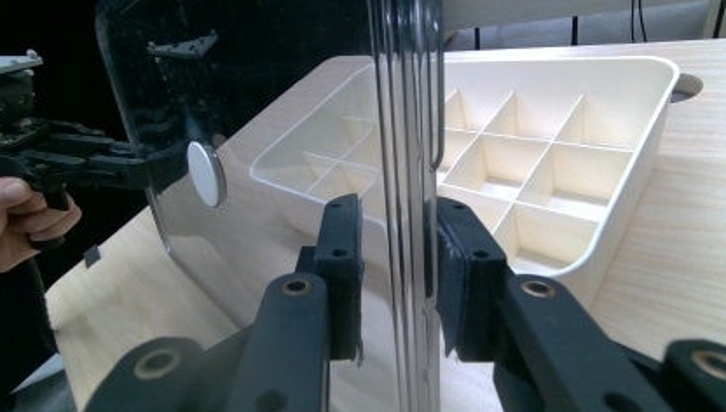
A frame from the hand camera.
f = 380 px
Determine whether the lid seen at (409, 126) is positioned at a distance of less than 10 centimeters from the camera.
Yes.
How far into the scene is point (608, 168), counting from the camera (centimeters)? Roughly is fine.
About 26 centimeters.
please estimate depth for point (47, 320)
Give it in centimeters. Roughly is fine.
About 44 centimeters.
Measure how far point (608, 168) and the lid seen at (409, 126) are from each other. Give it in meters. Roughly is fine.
About 0.24 meters.
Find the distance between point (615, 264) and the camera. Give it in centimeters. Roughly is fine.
About 24 centimeters.
